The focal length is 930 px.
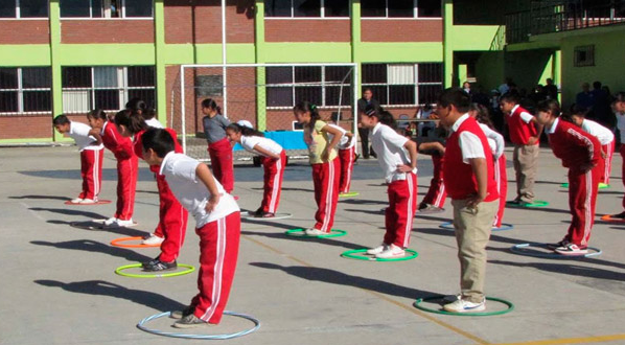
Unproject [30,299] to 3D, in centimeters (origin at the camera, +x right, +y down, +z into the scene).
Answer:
(-243, 109, 801)

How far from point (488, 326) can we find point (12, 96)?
96.4 ft

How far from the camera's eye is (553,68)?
3910 centimetres

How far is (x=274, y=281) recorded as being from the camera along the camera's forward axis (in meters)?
8.78

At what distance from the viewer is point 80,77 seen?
34.1 metres

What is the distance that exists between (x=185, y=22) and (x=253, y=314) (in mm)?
28619

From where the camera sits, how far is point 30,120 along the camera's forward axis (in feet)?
110

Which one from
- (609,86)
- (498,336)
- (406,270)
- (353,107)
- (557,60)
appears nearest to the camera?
(498,336)

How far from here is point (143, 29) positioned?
34.5 meters

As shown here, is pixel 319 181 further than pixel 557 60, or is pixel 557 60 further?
pixel 557 60

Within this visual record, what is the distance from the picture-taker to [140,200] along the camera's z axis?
52.0ft

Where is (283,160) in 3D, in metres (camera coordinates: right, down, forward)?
(-0.42, -0.18, 13.63)

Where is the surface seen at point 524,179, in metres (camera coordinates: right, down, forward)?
(3.34, 0.11, 14.70)

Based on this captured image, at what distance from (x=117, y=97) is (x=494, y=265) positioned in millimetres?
26765

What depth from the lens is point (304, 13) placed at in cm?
3629

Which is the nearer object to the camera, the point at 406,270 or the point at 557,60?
the point at 406,270

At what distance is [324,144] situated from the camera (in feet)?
40.9

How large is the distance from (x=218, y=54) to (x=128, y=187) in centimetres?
2355

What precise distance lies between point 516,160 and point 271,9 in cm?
2261

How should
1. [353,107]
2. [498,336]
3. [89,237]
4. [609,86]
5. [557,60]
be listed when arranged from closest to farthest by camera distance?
[498,336], [89,237], [353,107], [609,86], [557,60]

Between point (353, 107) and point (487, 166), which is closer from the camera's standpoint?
point (487, 166)

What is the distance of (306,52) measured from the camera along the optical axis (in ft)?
119

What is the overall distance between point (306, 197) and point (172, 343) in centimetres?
982
